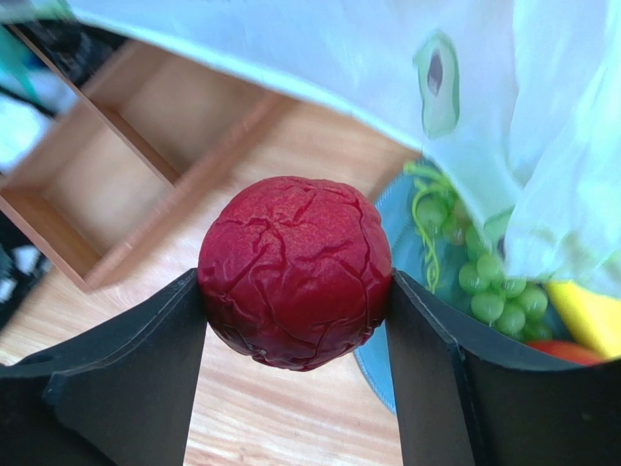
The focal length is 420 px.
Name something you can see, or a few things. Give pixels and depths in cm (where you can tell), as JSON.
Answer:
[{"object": "table", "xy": [273, 427], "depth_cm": 30.5}, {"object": "red fruit", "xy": [294, 271], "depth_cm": 11.3}, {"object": "plastic bag", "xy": [566, 146]}]

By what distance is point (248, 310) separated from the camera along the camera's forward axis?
11.6 centimetres

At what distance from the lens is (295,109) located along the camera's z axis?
30.1 cm

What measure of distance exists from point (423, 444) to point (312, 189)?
75 mm

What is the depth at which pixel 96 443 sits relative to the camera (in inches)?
2.63

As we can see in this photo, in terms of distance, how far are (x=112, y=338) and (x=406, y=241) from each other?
232 mm

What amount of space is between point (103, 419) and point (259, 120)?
0.219 m

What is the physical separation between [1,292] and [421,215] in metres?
0.279

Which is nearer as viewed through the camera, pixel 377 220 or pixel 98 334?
pixel 98 334

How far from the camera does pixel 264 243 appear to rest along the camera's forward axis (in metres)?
0.116

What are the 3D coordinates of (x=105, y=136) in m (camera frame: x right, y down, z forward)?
(-0.149, -0.071, 0.297)

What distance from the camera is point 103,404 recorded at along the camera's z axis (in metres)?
0.068

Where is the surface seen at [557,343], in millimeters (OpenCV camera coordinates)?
(149, 67, 257)

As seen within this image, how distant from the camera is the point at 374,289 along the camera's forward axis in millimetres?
121

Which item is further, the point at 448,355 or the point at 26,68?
the point at 26,68

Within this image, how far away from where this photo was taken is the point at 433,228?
27.0 centimetres

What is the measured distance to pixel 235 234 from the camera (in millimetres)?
121

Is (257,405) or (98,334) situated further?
(257,405)
